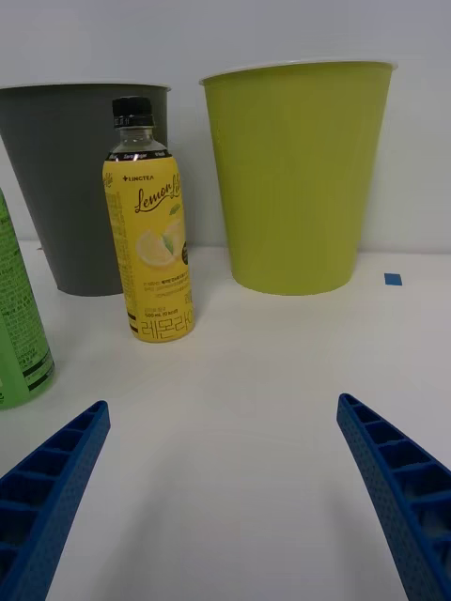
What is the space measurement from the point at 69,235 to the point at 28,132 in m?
0.109

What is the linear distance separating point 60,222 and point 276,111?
0.845ft

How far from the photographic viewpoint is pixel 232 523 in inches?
7.37

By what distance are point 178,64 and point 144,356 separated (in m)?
0.411

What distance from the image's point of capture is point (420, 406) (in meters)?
0.255

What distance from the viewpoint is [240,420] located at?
25.3 cm

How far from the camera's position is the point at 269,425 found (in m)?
0.247

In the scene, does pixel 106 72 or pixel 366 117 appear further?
pixel 106 72

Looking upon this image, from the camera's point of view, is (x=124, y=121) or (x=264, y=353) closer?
(x=124, y=121)

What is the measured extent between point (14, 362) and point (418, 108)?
524 mm

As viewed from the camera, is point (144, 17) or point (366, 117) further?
point (144, 17)

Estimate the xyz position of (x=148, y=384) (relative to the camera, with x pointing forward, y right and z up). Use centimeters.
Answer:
(29.4, -6.0, -6.6)

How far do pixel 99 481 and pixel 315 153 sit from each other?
32.2 centimetres

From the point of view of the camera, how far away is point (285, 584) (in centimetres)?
16.1

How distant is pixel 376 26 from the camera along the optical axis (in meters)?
0.430

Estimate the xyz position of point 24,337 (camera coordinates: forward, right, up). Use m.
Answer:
(0.265, -0.144, -0.026)

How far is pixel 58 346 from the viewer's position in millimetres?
351

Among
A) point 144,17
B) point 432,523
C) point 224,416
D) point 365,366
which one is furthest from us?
point 144,17

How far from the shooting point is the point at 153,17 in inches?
18.94

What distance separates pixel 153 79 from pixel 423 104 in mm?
360

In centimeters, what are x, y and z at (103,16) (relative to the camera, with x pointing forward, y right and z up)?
(49.5, -16.3, 38.7)

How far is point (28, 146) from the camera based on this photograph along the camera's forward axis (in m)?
0.370

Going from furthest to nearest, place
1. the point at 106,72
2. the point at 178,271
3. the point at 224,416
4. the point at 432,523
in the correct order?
the point at 106,72 > the point at 178,271 > the point at 224,416 > the point at 432,523
